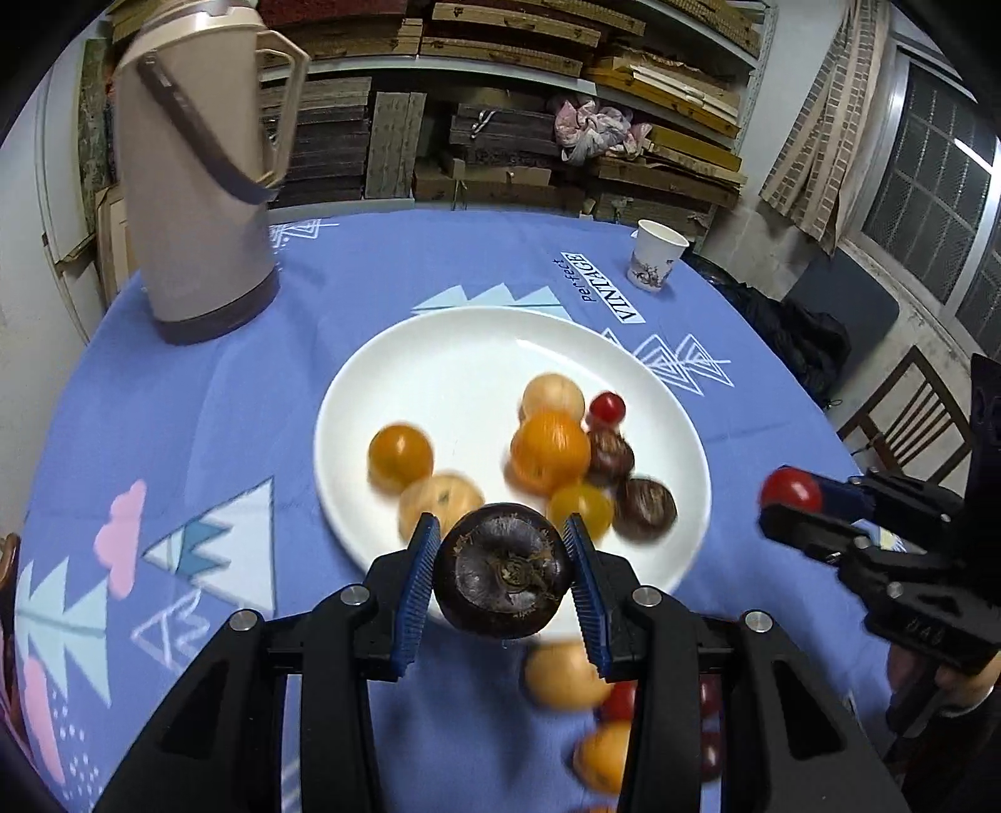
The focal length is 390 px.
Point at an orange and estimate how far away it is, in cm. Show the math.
Pixel: (550, 447)
Edges: (510, 453), (589, 453)
Span in the image = 589 - 510 = 79 px
Physical span ~ 4.5 cm
Depth = focal length * physical span / span in the image = 390 * 4.5 / 79 = 22.2 cm
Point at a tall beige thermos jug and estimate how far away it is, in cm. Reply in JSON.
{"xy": [206, 227], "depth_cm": 22.1}
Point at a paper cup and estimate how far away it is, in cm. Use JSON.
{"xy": [658, 246], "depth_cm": 42.3}
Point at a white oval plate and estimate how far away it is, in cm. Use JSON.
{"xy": [450, 374], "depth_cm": 29.0}
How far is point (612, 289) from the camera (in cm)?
45.1
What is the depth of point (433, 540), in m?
0.111
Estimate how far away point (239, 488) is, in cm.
20.8
